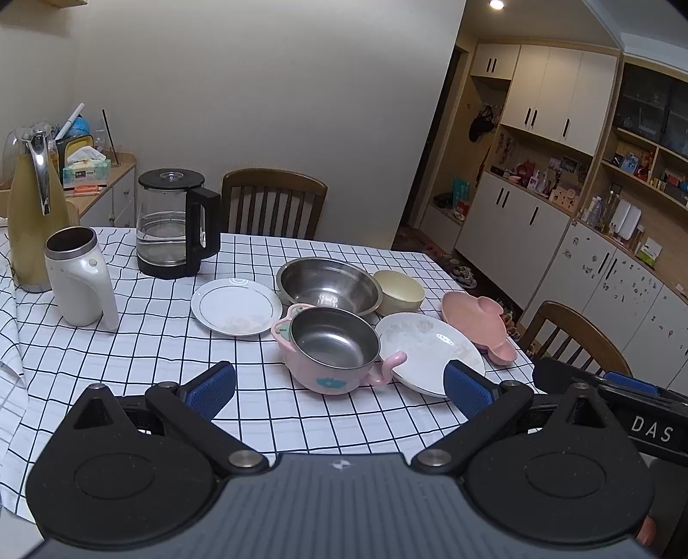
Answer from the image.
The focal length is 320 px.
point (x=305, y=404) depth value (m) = 0.41
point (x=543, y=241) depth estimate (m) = 2.01
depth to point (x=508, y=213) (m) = 2.31
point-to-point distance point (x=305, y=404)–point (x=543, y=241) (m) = 2.27
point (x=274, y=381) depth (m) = 0.42
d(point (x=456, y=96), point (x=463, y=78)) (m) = 0.22
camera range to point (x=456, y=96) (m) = 2.74
